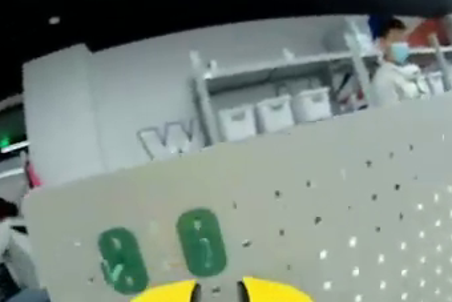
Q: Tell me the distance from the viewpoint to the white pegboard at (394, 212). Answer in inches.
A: That's 7.3in.
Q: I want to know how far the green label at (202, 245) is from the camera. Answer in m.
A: I'd estimate 0.166m.
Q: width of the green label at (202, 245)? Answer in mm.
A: Around 24mm, I'd say.
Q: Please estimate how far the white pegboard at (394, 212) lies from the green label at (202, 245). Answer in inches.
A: roughly 5.9in
